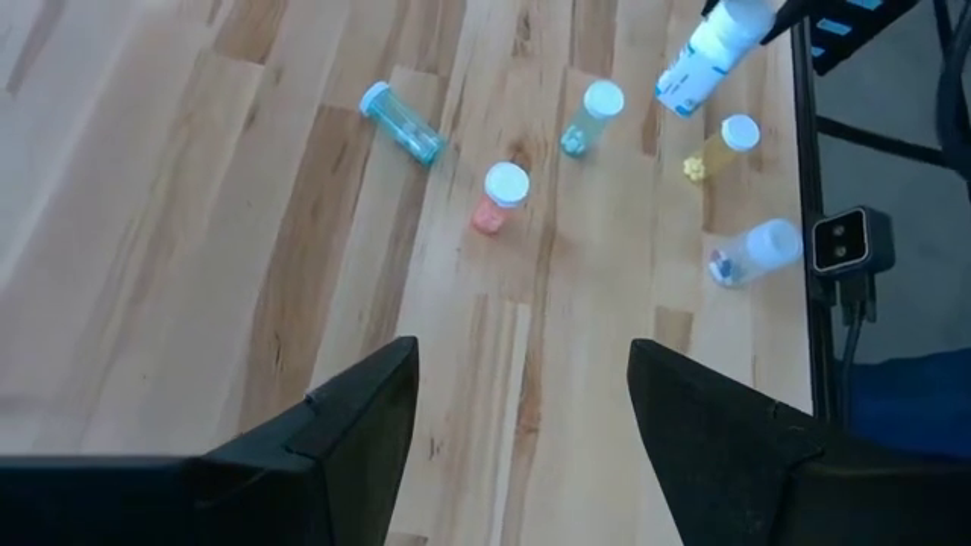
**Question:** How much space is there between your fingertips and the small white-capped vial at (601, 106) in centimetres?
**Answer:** 27.0 cm

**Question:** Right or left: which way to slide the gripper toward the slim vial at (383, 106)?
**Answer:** Left

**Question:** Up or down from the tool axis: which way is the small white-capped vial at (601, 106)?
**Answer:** Up

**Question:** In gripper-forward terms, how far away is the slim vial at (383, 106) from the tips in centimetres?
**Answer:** 26.9 cm

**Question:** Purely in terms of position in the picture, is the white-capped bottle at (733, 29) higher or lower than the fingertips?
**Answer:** Higher

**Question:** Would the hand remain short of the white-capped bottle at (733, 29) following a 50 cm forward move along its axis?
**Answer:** No

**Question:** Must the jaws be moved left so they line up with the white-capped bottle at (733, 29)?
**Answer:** No

